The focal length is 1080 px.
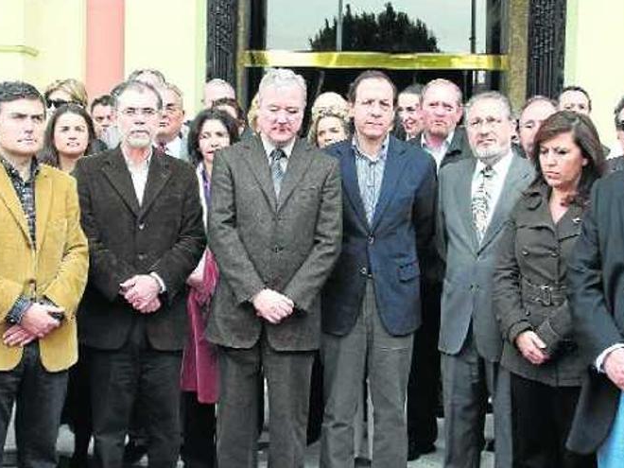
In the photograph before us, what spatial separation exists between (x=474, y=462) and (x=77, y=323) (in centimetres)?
199

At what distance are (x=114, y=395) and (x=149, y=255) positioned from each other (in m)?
0.67

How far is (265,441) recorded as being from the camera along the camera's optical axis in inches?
244

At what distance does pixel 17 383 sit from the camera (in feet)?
15.1

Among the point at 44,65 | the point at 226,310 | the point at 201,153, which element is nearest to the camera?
the point at 226,310

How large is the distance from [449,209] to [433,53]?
6441 mm

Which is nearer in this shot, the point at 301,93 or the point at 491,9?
the point at 301,93

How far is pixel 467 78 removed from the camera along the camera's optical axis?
11476 mm

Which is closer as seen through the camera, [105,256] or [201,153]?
[105,256]

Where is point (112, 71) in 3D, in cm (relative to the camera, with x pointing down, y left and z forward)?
(-156, 191, 1037)

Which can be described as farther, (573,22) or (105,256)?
(573,22)

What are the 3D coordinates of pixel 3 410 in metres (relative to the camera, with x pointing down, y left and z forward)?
(0.75, 1.31, 4.57)

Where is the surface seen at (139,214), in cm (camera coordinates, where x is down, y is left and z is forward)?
(-9, 80, 502)

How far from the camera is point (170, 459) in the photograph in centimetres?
517

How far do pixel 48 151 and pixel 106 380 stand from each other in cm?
132

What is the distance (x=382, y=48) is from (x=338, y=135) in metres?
5.22

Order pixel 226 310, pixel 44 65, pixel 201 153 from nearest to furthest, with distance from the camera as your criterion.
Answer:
pixel 226 310 < pixel 201 153 < pixel 44 65

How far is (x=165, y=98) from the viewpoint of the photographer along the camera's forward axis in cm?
631

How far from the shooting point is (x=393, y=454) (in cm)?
515

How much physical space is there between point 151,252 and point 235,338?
574 millimetres

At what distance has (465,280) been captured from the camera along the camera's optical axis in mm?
5061

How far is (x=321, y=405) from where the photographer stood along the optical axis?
627 cm

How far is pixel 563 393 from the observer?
455 centimetres
